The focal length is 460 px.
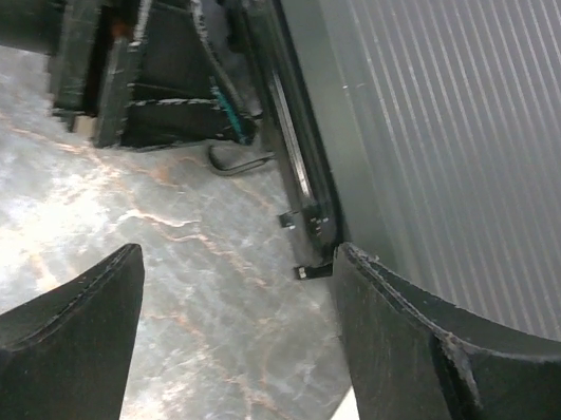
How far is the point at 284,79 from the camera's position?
0.18 metres

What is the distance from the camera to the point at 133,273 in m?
0.13

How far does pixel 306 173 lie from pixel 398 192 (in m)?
0.04

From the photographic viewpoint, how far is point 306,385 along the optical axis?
27.0 centimetres

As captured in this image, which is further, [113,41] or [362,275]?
[113,41]

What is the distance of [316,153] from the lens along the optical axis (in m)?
0.18

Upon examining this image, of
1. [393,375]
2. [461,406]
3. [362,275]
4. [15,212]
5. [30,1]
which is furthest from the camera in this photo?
[15,212]

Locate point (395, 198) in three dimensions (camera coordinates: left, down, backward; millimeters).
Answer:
(-44, -4, -179)

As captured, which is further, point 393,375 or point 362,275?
point 362,275

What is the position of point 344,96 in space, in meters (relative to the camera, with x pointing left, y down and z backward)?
(-0.024, -0.044, -0.177)

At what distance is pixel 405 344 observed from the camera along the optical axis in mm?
87

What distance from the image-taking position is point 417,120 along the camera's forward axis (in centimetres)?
18.0

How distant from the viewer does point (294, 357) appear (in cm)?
27.0

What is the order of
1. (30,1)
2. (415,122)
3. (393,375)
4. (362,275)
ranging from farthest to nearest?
1. (415,122)
2. (30,1)
3. (362,275)
4. (393,375)

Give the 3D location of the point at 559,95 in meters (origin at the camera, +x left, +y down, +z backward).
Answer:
(-0.109, -0.045, -0.186)

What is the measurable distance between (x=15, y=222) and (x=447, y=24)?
0.24 metres

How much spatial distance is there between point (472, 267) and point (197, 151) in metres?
0.16

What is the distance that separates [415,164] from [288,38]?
70 millimetres

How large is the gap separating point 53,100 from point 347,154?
0.376 feet

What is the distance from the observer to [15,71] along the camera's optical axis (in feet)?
0.84

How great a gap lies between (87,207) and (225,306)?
0.10 meters

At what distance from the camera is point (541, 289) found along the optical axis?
0.18 metres

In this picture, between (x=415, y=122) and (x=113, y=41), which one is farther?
(x=415, y=122)
